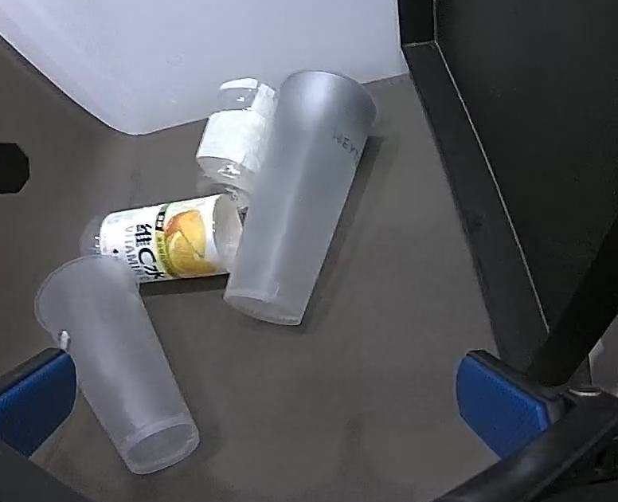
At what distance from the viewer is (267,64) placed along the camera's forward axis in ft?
1.934

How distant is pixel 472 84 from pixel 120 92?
1.279 feet

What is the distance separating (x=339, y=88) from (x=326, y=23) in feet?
0.450

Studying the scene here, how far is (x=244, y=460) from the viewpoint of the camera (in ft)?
1.217

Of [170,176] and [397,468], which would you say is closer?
[397,468]

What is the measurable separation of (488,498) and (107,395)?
348 millimetres

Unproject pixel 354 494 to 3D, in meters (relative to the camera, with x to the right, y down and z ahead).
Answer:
(0.029, 0.148, 0.340)

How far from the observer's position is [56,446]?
0.410 m

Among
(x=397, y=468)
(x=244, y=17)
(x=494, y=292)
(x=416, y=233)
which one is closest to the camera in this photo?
(x=397, y=468)

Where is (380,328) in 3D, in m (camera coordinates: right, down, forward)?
(0.049, 0.053, 0.406)

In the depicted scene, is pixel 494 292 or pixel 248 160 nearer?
pixel 494 292

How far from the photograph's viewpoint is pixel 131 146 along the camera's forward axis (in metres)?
0.604

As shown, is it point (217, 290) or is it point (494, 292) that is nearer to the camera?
point (494, 292)

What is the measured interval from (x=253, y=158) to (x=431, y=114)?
157 mm

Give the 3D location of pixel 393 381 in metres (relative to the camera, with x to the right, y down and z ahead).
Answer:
(0.055, 0.085, 0.379)

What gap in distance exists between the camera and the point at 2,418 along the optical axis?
92 mm

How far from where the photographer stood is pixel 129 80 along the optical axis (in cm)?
61.4

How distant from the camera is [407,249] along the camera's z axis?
0.438 meters

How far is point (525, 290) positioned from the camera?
38.1 centimetres

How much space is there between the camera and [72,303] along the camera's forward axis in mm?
403

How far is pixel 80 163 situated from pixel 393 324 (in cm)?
35.8

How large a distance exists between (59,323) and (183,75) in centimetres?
32.0

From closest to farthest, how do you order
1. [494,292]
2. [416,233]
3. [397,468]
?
[397,468]
[494,292]
[416,233]
